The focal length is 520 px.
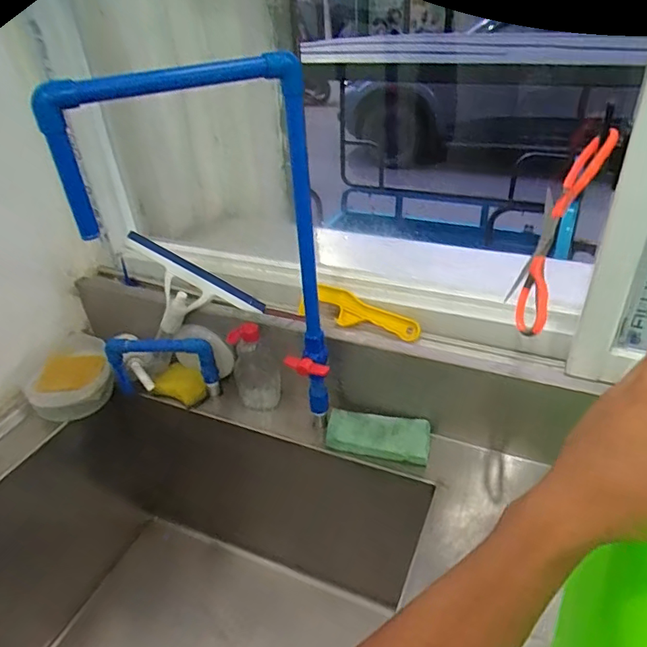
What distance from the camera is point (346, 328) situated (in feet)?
2.660

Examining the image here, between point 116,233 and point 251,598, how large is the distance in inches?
29.55

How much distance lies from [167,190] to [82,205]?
2.147ft

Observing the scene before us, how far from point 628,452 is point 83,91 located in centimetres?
49.9

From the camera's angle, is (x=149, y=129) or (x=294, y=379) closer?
(x=294, y=379)

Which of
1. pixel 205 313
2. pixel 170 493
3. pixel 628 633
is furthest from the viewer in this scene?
pixel 170 493

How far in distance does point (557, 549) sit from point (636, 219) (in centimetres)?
45.6

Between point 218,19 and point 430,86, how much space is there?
186.7 centimetres

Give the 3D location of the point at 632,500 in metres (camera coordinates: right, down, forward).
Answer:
(0.150, 0.086, 0.251)

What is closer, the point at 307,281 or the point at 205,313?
the point at 307,281

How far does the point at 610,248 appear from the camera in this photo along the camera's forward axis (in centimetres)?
59.7

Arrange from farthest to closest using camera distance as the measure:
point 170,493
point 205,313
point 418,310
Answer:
point 170,493 > point 205,313 > point 418,310

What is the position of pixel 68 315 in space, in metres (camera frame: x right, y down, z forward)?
(-0.488, -0.016, 0.991)

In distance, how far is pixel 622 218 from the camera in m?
0.577

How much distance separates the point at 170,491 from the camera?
1219 millimetres

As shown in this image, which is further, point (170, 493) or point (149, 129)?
point (170, 493)

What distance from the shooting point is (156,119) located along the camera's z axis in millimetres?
1046

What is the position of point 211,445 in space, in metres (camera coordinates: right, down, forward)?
(-0.255, 0.276, 1.175)

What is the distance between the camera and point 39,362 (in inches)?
36.84

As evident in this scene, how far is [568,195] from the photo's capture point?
0.569 m

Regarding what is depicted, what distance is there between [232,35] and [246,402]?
753mm

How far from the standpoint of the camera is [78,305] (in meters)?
1.001

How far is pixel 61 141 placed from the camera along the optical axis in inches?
18.61
